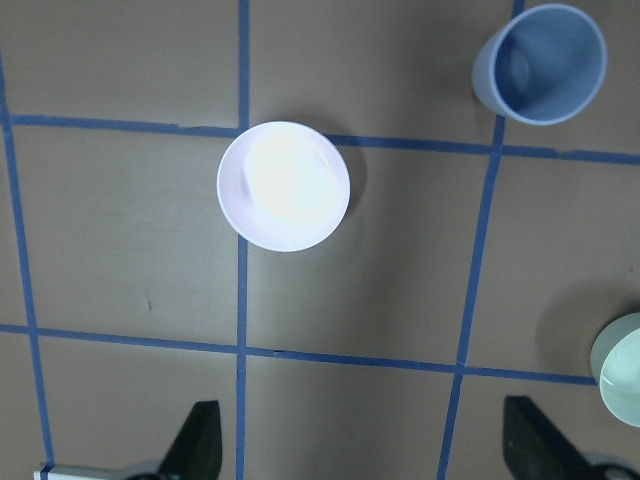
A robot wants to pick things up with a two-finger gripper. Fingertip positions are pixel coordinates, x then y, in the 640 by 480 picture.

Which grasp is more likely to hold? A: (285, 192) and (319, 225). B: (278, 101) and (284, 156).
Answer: B

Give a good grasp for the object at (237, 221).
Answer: [[308, 202], [341, 231]]

